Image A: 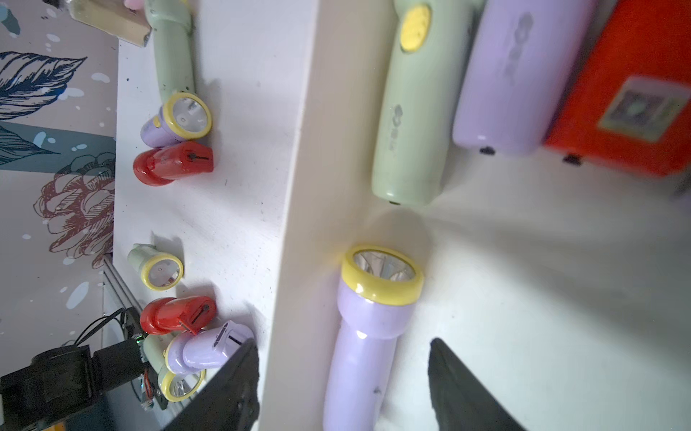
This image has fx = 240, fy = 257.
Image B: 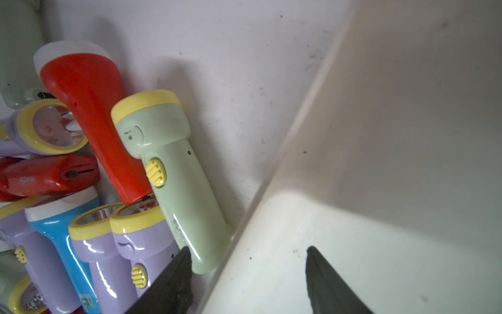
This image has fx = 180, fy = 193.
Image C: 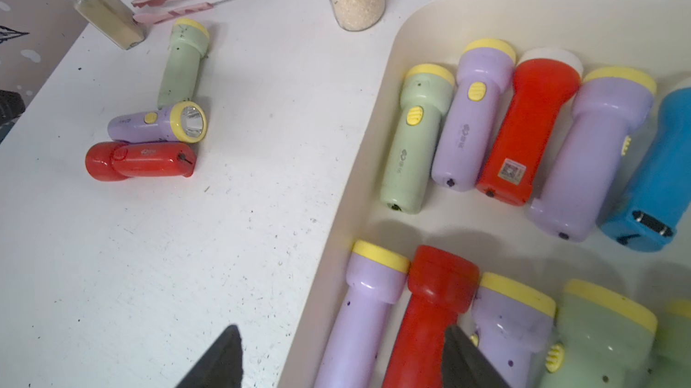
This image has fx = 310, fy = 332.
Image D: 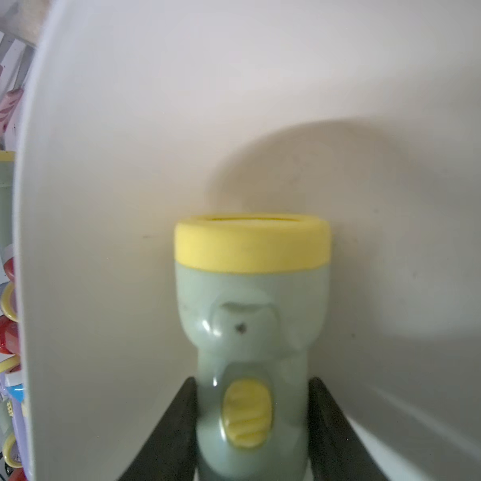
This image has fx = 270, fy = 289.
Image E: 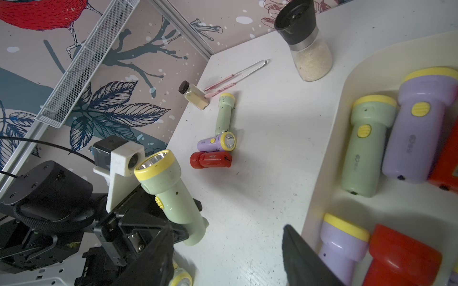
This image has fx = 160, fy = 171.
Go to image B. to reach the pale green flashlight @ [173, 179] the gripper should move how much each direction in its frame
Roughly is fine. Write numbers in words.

Left fifty-one millimetres, then up twenty-two millimetres, then forward thirty-four millimetres

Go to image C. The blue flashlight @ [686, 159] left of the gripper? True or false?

False

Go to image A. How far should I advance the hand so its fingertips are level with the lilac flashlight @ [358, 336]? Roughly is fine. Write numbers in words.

Twenty-nine millimetres

